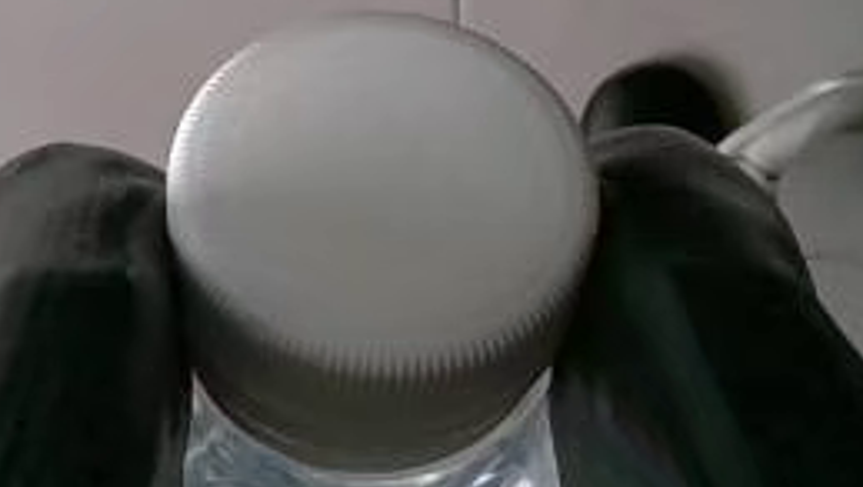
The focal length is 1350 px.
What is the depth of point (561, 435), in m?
0.087
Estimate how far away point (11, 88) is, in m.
0.658
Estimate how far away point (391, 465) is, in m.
0.090
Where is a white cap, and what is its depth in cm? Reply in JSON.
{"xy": [381, 185], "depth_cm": 8.3}
